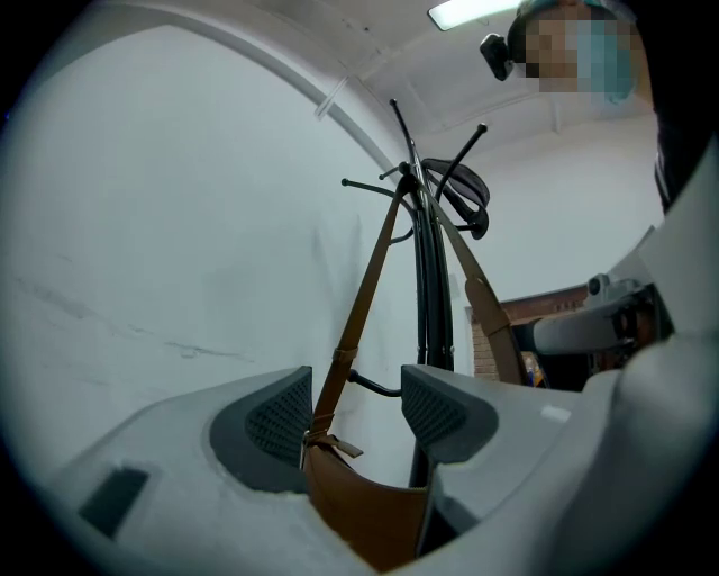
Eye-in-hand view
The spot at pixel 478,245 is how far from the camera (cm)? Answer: 128.9
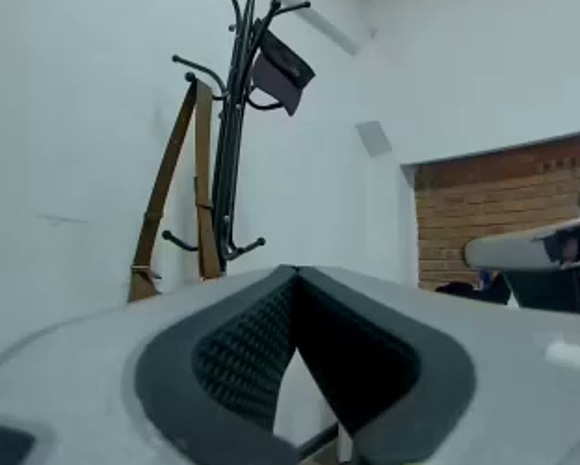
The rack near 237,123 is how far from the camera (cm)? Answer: 58.1
